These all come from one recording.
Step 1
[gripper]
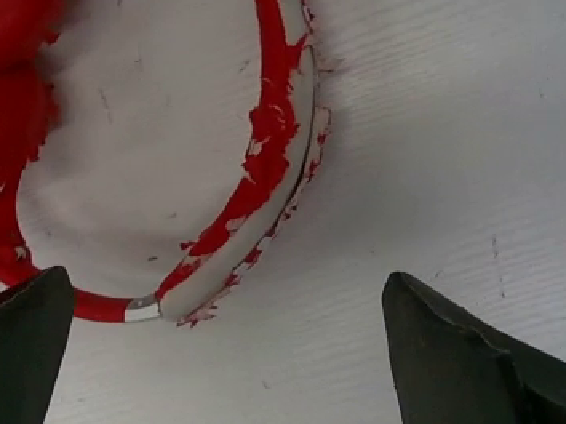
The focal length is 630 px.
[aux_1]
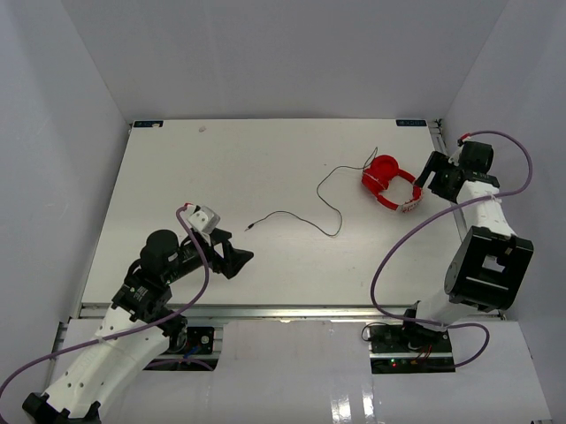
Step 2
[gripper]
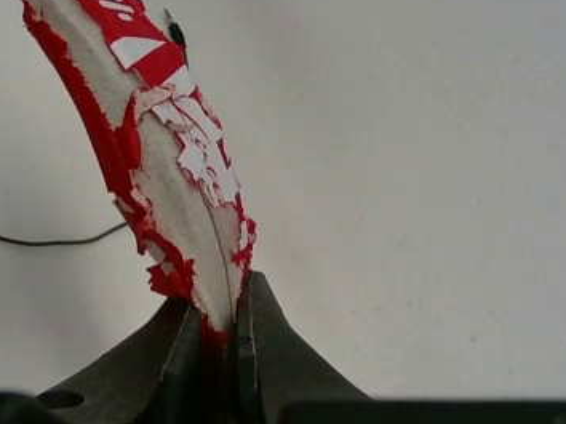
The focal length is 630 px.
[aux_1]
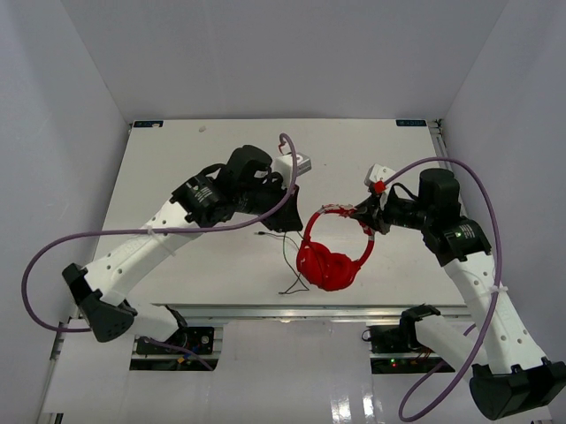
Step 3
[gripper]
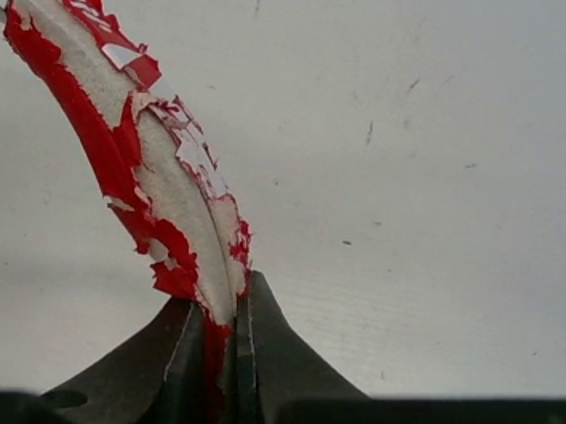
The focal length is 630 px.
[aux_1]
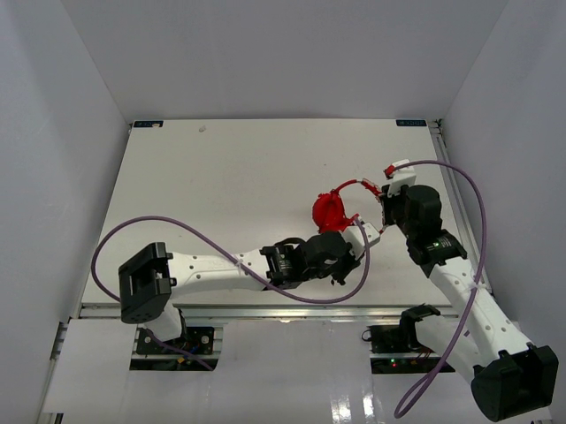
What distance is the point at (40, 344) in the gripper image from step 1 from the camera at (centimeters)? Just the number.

13.1

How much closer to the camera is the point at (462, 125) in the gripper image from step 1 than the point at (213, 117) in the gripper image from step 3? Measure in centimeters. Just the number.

12.4

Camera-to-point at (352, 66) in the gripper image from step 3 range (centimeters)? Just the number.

38.7

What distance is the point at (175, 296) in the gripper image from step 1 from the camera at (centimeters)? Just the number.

22.3

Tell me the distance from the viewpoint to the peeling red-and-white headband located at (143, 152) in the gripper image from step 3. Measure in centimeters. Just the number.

11.6

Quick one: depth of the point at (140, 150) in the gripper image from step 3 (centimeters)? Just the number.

11.6

